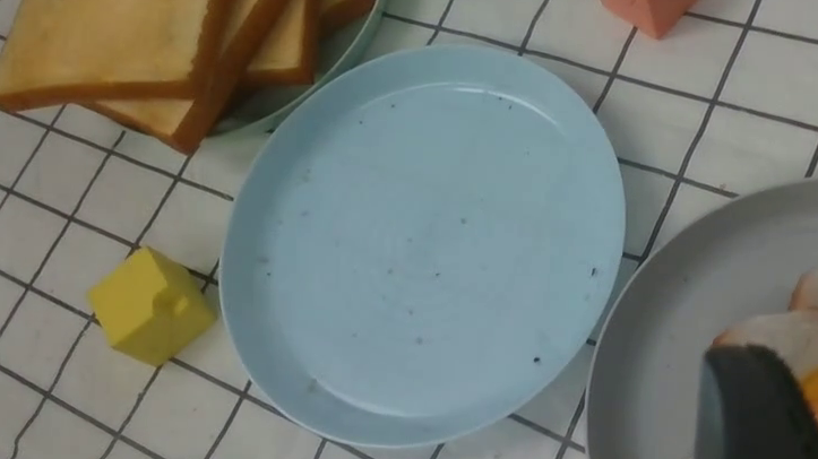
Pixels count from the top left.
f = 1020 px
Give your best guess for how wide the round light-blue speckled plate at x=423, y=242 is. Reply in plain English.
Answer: That'd be about 187 millimeters.
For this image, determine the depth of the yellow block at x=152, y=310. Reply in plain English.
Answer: 455 millimeters, roughly.
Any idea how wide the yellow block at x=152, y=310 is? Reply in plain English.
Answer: Something like 46 millimeters.
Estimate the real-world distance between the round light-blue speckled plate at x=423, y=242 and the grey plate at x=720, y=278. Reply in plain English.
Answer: Just about 131 millimeters.
